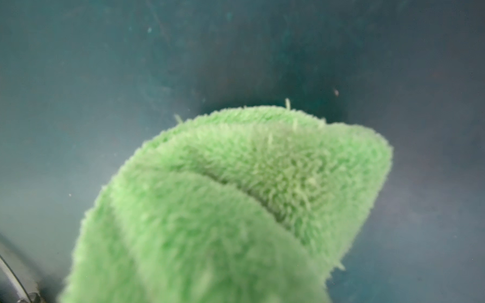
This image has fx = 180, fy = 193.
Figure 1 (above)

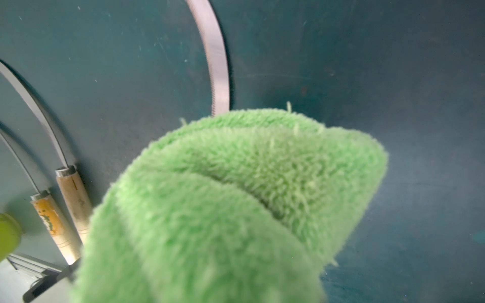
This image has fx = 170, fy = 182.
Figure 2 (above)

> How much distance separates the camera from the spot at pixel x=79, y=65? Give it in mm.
174
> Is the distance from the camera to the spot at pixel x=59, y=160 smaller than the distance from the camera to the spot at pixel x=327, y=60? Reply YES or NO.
NO.
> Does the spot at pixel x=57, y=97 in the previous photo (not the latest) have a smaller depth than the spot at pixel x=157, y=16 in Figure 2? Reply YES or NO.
YES.
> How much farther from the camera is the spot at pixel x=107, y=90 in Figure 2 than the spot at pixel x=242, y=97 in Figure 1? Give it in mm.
98
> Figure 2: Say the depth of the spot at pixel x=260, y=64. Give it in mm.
123
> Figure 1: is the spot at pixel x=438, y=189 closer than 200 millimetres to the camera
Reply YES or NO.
YES.
